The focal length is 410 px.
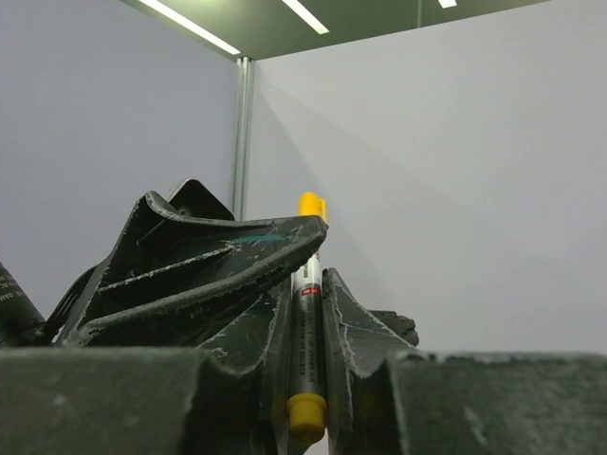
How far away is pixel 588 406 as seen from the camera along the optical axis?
3.1cm

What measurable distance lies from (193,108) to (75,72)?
0.811 ft

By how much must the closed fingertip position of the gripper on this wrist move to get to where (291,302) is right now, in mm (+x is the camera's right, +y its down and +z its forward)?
(-5, 3, -38)

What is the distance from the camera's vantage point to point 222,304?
12.2cm

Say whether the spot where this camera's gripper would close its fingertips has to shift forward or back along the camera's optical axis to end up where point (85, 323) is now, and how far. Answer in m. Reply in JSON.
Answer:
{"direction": "back", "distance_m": 0.022}

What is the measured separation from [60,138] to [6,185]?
110 mm

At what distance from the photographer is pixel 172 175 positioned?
84.5cm

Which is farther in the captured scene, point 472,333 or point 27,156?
point 472,333

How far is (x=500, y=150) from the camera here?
0.674 metres

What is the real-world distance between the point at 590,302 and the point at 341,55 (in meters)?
0.633

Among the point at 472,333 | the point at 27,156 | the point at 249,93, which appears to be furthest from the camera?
the point at 249,93

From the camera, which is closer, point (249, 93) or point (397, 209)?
point (397, 209)

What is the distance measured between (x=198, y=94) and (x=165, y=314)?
85.2 cm

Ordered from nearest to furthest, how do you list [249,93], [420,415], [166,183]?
[420,415] < [166,183] < [249,93]

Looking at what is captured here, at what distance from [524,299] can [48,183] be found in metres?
0.783

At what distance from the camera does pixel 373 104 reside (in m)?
0.801

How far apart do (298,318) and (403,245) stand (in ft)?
2.283

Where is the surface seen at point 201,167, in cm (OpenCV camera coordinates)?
(-22.4, -13.3, 91.0)

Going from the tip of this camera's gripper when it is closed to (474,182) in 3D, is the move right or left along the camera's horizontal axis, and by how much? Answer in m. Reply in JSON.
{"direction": "right", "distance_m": 0.293}

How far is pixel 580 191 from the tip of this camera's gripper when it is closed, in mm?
630

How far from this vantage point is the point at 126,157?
762mm

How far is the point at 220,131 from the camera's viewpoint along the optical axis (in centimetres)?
95.2

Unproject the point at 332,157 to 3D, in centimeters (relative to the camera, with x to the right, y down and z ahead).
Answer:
(6.1, -14.4, 85.0)

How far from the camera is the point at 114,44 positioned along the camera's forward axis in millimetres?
732

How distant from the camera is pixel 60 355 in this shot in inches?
1.36

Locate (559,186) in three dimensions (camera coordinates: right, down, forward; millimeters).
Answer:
(399, -64, 627)

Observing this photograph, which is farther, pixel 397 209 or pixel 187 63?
pixel 187 63
